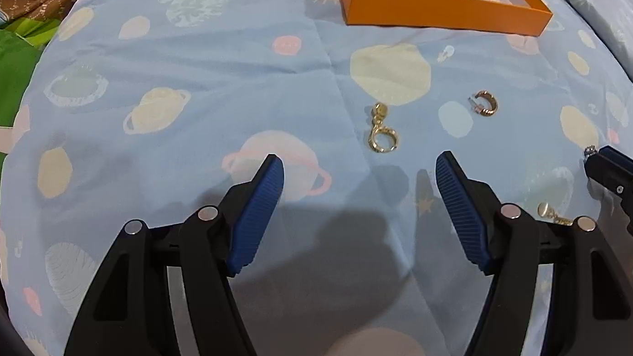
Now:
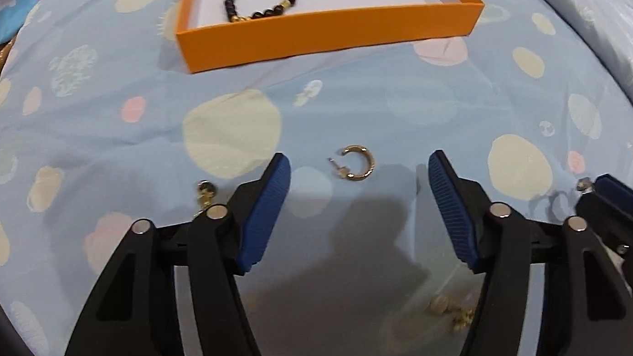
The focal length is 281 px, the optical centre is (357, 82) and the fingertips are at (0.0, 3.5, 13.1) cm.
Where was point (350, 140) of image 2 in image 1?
[479, 89]
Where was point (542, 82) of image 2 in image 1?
[588, 78]
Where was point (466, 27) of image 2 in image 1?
[538, 29]
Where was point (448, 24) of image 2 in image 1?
[527, 25]
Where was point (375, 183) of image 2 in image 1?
[498, 119]
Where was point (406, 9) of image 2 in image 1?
[503, 6]
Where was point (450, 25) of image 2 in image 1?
[528, 25]
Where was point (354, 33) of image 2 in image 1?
[469, 18]
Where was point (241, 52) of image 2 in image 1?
[395, 14]
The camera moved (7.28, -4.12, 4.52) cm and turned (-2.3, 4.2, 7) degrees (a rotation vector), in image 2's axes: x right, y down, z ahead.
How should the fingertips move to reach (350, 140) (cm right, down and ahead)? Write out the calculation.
Same point in image 1: (479, 89)
Lens distortion: too large to triangulate
Estimated depth ≈ 14.1 cm
Right of the camera = (x - centre x) · depth / focal length = (350 - 357) · 14.1 / 281 = -0.4 cm
Down from the camera = (y - centre y) · depth / focal length = (140 - 82) · 14.1 / 281 = 2.9 cm
From the fingertips = (right, down, depth) - fingertips = (-0.4, 2.9, 14.1) - (0.0, 3.5, 13.1) = (-0.4, -0.6, 1.0) cm
Would closing now pinch that exact spot? maybe
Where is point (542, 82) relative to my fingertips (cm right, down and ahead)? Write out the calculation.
Same point in image 1: (588, 78)
Lens distortion: too large to triangulate
Estimated depth ≈ 19.2 cm
Right of the camera ≈ 15.1 cm
Down from the camera ≈ 0.0 cm
From the fingertips = (right, down, depth) - fingertips = (15.1, 0.0, 19.2) - (0.0, 3.5, 13.1) = (15.1, -3.5, 6.1) cm
Would closing now pinch that exact spot? no
